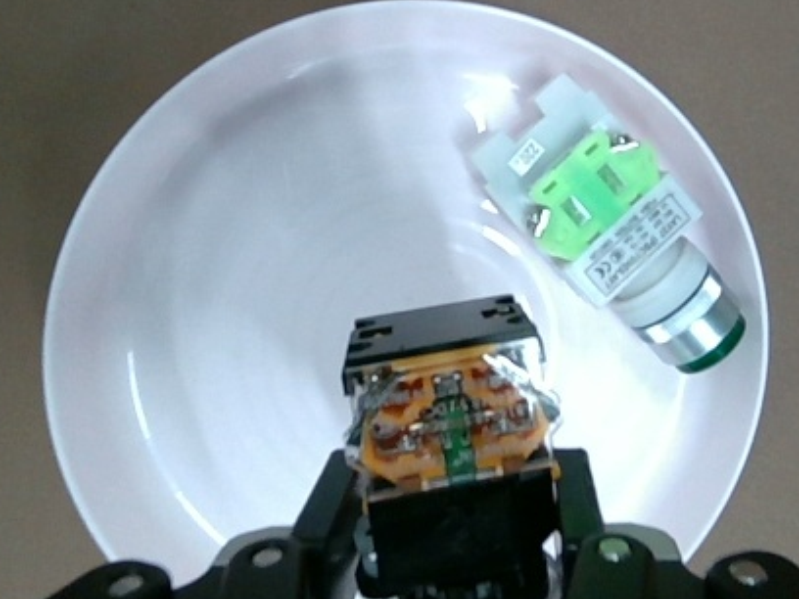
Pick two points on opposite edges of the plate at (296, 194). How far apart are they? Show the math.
Physical span ≈ 17.8 cm
Edge pixels: (49, 305), (759, 264)
Apparent span = √((759 - 49)² + (305 - 264)²) = 711 px
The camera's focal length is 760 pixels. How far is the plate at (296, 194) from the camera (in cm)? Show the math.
Depth = focal length · physical span / apparent span = 760 · 17.8 / 711 = 19.0 cm
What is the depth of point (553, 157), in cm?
18.9
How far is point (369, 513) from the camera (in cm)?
12.5
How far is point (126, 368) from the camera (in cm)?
19.4
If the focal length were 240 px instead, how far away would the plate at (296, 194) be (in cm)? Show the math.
Depth = focal length · physical span / apparent span = 240 · 17.8 / 711 = 6.0 cm
